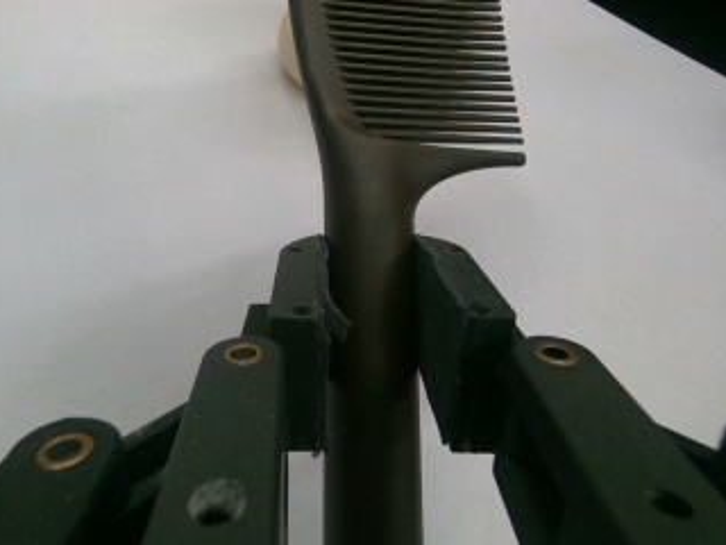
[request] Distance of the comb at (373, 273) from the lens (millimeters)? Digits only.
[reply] 92
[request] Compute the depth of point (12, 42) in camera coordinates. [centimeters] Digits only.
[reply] 24.8
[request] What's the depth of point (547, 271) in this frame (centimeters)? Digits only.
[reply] 24.3
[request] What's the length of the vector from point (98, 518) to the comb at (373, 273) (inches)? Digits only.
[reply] 2.3
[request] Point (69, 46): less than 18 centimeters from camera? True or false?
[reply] false
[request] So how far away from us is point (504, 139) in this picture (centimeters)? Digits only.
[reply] 10.2
